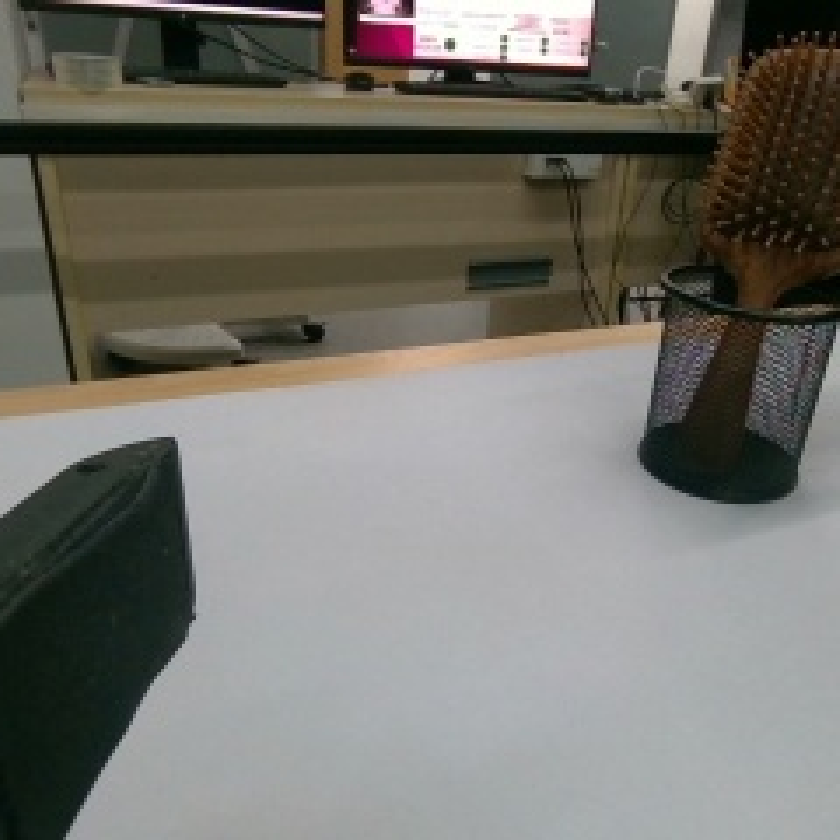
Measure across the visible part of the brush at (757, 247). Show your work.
Real size ≈ 7.0 cm
Endpoints: (702, 230), (839, 272)
Size in pixels = √((839 − 702)² + (272 − 230)²) = 143 px
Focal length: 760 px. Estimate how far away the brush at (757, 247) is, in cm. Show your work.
Distance = focal length × real size ÷ size in pixels = 760 × 7.0 ÷ 143 = 37.2 cm
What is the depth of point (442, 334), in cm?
232.7
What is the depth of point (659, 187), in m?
1.754
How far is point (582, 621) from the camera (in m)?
0.289
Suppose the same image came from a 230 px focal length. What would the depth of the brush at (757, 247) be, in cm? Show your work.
Distance = focal length × real size ÷ size in pixels = 230 × 7.0 ÷ 143 = 11.3 cm
